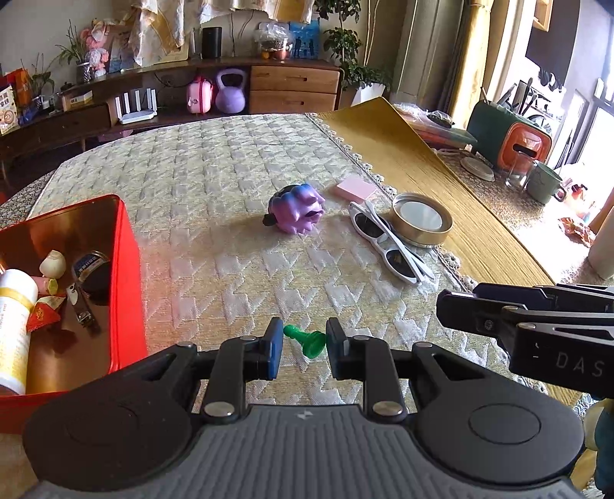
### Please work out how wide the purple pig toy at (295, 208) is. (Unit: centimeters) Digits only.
5.2

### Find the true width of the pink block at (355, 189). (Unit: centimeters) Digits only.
4.0

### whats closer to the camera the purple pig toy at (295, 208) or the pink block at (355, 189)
purple pig toy

